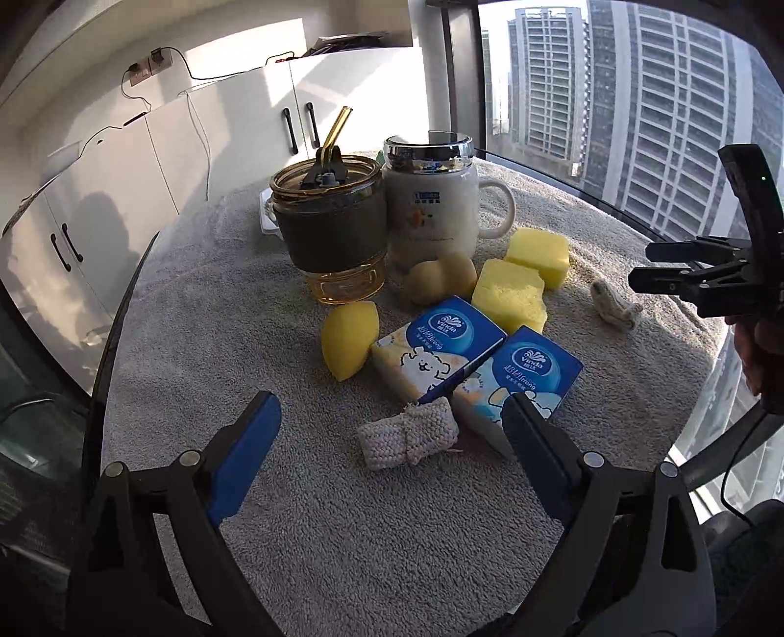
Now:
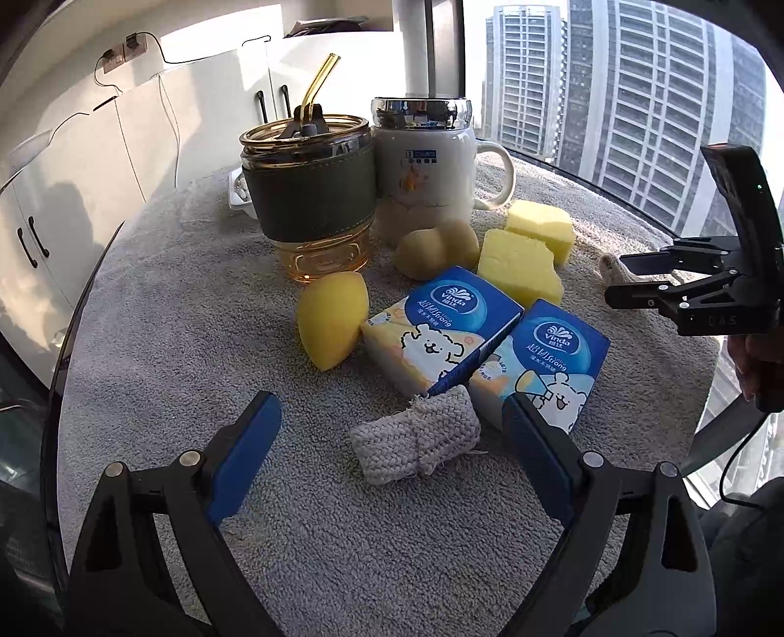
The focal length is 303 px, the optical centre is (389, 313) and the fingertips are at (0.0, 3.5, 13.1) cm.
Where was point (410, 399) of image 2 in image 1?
[405, 405]
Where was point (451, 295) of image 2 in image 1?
[445, 322]
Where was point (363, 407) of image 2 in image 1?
[371, 410]
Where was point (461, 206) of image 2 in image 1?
[463, 239]
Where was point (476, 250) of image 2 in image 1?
[473, 280]
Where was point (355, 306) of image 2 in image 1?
[367, 329]
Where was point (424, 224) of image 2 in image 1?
[429, 256]
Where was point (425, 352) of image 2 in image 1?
[419, 369]
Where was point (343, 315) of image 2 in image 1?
[357, 336]
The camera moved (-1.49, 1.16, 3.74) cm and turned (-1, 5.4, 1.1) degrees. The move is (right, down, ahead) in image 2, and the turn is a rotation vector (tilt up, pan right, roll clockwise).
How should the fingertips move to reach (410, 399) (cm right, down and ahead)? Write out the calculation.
Match in image 1: (405, 405)
Lens distortion: small
With the camera's turn undone = (405, 405) rotated by (1, -5.4, -1.1) degrees = (378, 399)
Parallax in x = 378 - 410 = -32 px
Pixels from centre = 378 - 389 = -11 px
Depth = (focal length · move right - pixels from centre · move ahead) / parallax = (303 · (-1.49) - (-11) · 3.74) / (-32) = (-451.47 - (-41.14)) / (-32) = -410.33 / (-32) = 12.8 cm
Right of the camera = (x - centre x) · depth / focal length = (410 - 389) · 12.8 / 303 = 0.9 cm
Down from the camera = (y - centre y) · depth / focal length = (399 - 313) · 12.8 / 303 = 3.6 cm
Offset = (right, down, depth) - fingertips = (0.9, 3.6, 12.8) - (0.0, 3.5, 13.1) = (0.9, 0.1, -0.3) cm
Would closing now pinch that exact spot? yes
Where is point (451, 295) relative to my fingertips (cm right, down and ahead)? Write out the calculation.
Match in image 1: (445, 322)
Lens distortion: small
With the camera's turn undone = (445, 322) rotated by (1, -5.4, -1.1) degrees = (416, 316)
Parallax in x = 416 - 451 = -35 px
Pixels from centre = 416 - 389 = 27 px
Depth = (focal length · move right - pixels from centre · move ahead) / parallax = (303 · (-1.49) - 27 · 3.74) / (-35) = (-451.47 - 100.98) / (-35) = -552.45 / (-35) = 15.8 cm
Right of the camera = (x - centre x) · depth / focal length = (451 - 389) · 15.8 / 303 = 3.2 cm
Down from the camera = (y - centre y) · depth / focal length = (295 - 313) · 15.8 / 303 = -0.9 cm
Offset = (right, down, depth) - fingertips = (3.2, -0.9, 15.8) - (0.0, 3.5, 13.1) = (3.2, -4.4, 2.7) cm
Would closing now pinch that exact spot? no
